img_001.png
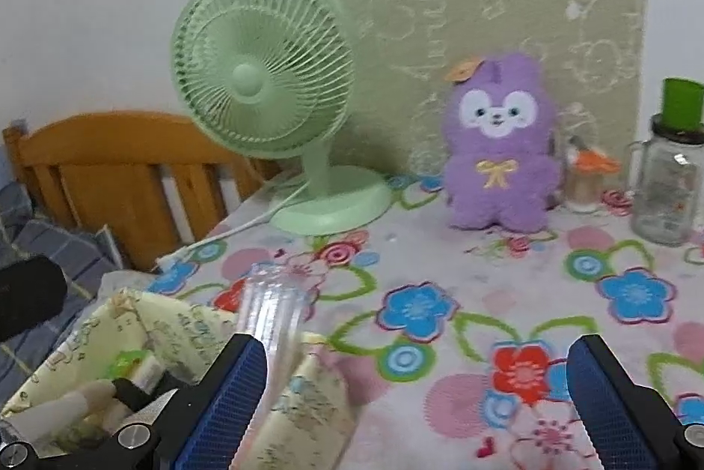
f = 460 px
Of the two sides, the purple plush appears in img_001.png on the right.
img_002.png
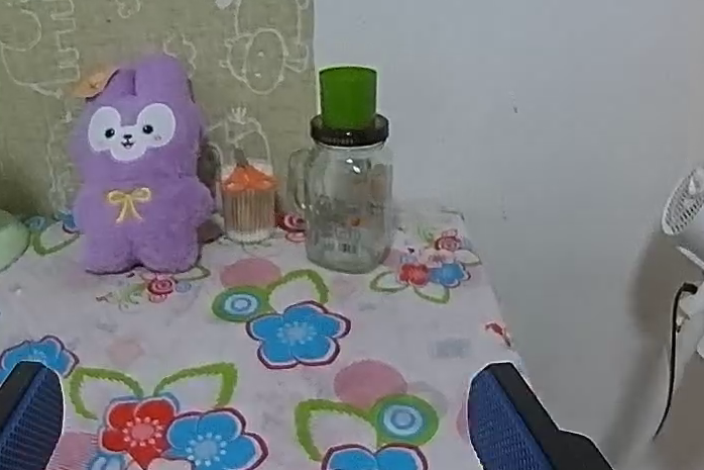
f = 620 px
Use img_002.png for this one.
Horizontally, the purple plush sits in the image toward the left.
